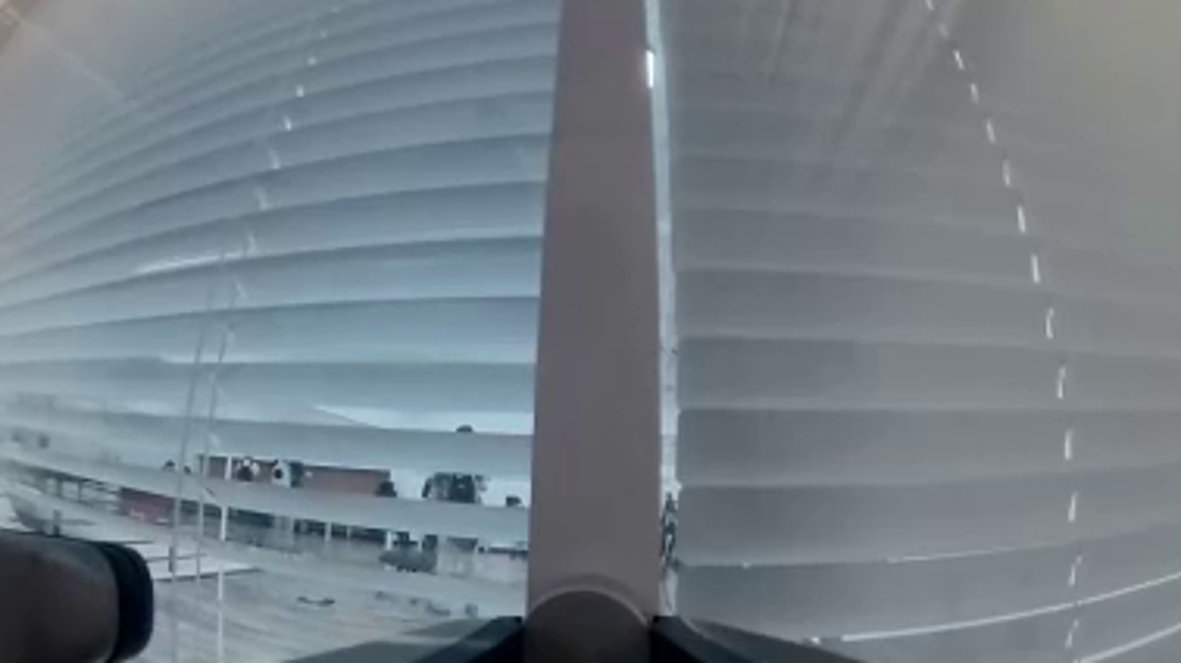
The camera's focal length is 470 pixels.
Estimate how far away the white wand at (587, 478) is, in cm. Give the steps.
Actual span ≈ 3.0 cm
Edge pixels: (534, 477), (659, 480)
Span in the image = sqrt((659 - 534)^2 + (480 - 477)^2) = 125 px
Distance from the camera = focal length * actual span / span in the image = 470 * 3.0 / 125 = 11.3 cm
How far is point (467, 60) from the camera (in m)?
0.194
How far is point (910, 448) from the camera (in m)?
0.135
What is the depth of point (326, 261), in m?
0.178
